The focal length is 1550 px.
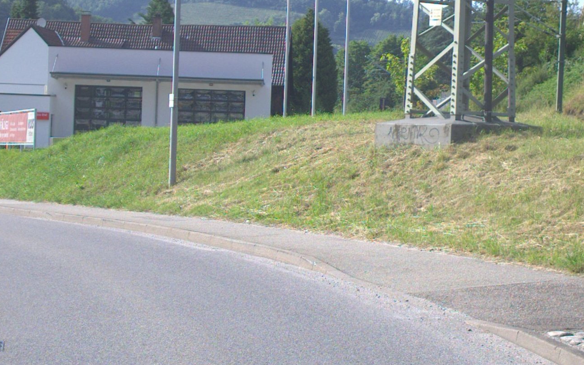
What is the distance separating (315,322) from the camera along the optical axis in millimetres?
12153

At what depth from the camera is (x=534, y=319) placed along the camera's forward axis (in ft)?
39.3

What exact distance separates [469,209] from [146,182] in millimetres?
11584

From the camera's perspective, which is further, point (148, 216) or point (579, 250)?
point (148, 216)

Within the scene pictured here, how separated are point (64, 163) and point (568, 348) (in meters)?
28.3

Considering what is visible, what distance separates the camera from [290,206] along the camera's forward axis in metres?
24.4

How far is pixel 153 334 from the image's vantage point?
11.3 meters

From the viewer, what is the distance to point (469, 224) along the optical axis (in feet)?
64.4

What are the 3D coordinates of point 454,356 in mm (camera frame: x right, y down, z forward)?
(1086, 1156, 10395)

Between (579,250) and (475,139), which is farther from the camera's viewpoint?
(475,139)

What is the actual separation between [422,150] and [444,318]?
1237cm

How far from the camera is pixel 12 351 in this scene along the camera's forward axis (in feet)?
34.3

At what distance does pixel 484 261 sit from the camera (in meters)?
17.0

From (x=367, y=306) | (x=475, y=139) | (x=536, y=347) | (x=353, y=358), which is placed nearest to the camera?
(x=353, y=358)

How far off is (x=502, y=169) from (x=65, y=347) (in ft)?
42.1

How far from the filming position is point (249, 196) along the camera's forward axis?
26487mm

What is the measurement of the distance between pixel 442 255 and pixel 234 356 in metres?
7.66

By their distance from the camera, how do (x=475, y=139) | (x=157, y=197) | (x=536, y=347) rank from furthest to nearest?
(x=157, y=197) > (x=475, y=139) > (x=536, y=347)

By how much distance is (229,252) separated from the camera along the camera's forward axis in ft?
63.1

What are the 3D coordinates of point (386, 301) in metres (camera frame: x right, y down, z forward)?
(0.85, 1.05, 13.84)

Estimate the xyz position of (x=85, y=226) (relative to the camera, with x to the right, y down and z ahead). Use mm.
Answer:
(-3221, 690, 24208)

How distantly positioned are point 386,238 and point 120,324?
8.43m

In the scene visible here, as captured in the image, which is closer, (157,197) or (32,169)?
(157,197)
